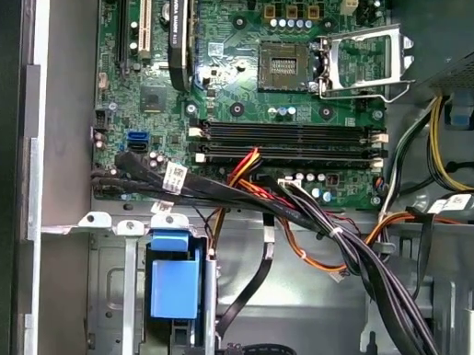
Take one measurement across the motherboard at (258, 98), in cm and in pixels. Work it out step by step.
Physical size ~ 23.8 cm
Edge pixels: (96, 97), (380, 99)
Size in the image = sqrt((380 - 96)**2 + (99 - 97)**2) = 284 px
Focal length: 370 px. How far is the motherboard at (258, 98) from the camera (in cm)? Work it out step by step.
Distance = focal length * physical size / size in the image = 370 * 23.8 / 284 = 31.0 cm
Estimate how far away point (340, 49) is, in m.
0.30
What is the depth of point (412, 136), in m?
0.30
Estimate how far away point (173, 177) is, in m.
0.23
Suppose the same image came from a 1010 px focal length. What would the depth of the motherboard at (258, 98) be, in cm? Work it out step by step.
Distance = focal length * physical size / size in the image = 1010 * 23.8 / 284 = 84.6 cm
